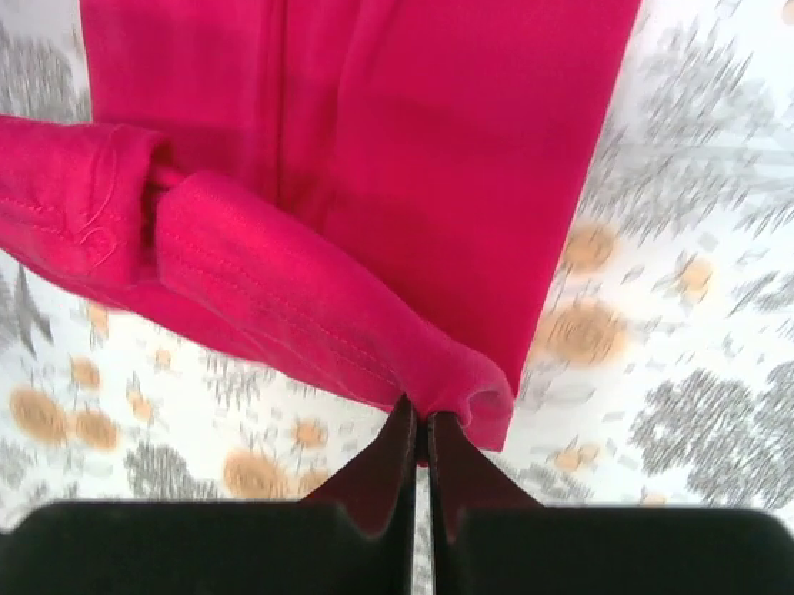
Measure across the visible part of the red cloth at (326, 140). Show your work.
Actual size ≈ 21.4 cm
Opposite edges: (90, 67), (571, 217)
Size in pixels = √((571 − 90)² + (217 − 67)²) = 504 px
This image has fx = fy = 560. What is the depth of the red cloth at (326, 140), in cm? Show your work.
Depth = focal length × actual size / size in pixels = 560 × 21.4 / 504 = 23.8 cm
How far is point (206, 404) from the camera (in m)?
0.311
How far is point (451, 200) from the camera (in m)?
0.224
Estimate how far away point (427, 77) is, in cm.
20.9
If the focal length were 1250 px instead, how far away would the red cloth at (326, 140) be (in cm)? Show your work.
Depth = focal length × actual size / size in pixels = 1250 × 21.4 / 504 = 53.1 cm
